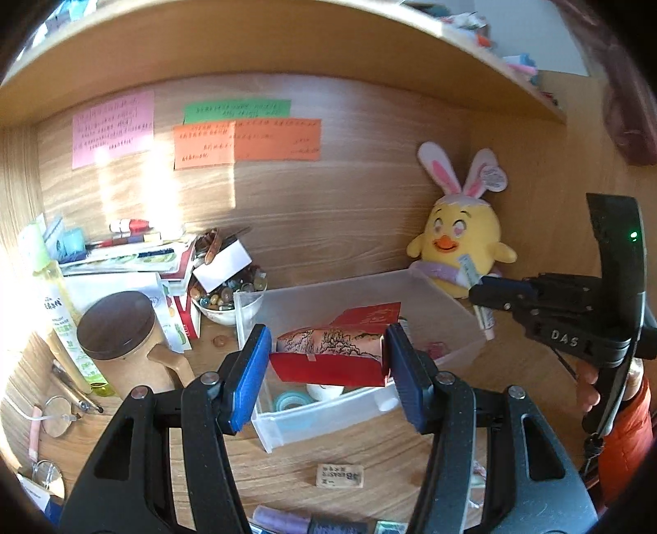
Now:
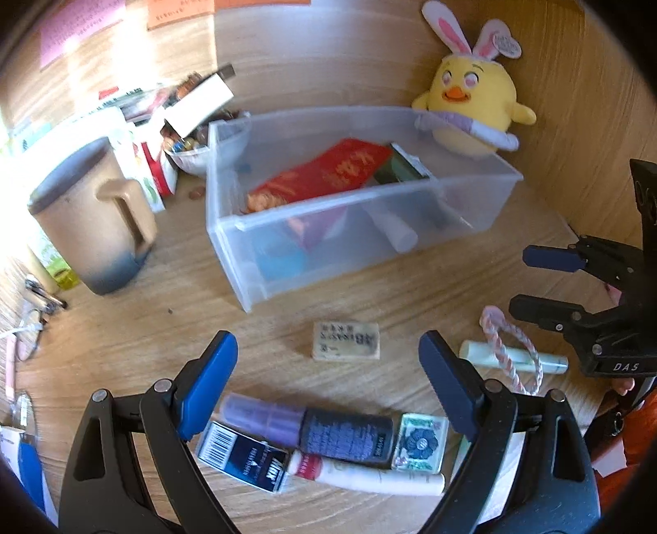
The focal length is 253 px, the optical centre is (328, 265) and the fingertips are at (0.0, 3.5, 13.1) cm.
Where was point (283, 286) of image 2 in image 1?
[295, 437]
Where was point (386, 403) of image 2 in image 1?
[367, 514]
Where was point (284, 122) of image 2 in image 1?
[295, 294]
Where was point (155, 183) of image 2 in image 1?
[184, 329]
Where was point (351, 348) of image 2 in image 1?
[343, 481]
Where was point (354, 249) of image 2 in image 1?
[350, 413]
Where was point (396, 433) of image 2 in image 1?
[373, 531]
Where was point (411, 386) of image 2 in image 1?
[385, 504]
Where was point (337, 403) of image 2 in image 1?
[332, 514]
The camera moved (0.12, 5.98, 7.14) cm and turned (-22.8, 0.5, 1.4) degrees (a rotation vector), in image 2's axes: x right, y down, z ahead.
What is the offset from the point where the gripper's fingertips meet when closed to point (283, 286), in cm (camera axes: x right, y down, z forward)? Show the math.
Same point in image 1: (295, 437)
Lens distortion: too large to triangulate
Depth ≈ 17.1 cm
Right of the camera = (x - centre x) · depth / focal length = (283 - 328) · 17.1 / 253 = -3.0 cm
Down from the camera = (y - centre y) · depth / focal length = (286 - 265) · 17.1 / 253 = 1.4 cm
Offset = (right, down, depth) - fingertips = (-3.0, 1.4, 17.1) - (0.0, 3.5, 13.1) = (-3.0, -2.1, 4.0) cm
Would closing now pinch that exact spot? no
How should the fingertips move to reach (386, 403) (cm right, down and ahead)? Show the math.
Same point in image 1: (367, 514)
Lens distortion: too large to triangulate
Depth ≈ 13.1 cm
Right of the camera ≈ 3.5 cm
Down from the camera ≈ 8.2 cm
Offset = (right, down, depth) - fingertips = (3.5, 8.2, 13.1) - (0.0, 3.5, 13.1) = (3.5, 4.7, 0.0) cm
Would closing now pinch that exact spot? no
